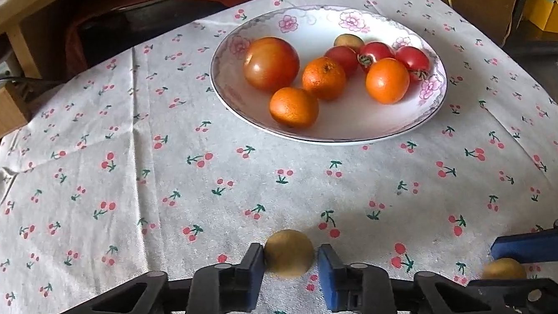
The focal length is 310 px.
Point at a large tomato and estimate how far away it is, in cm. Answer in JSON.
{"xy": [272, 63], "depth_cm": 21.3}
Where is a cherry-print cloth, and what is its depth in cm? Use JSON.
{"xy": [127, 171], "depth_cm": 20.8}
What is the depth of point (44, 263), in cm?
16.2
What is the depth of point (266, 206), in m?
0.190
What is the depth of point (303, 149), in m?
0.216
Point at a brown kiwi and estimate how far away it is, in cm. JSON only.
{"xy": [289, 253], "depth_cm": 14.4}
